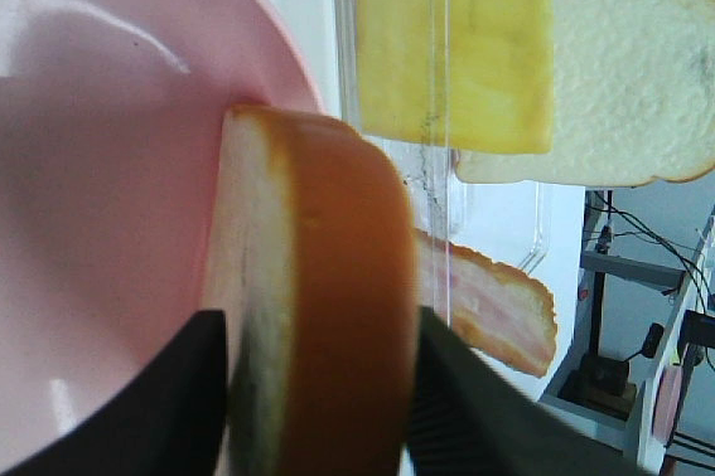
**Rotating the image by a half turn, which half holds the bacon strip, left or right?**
left

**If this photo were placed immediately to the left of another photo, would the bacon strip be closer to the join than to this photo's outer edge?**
yes

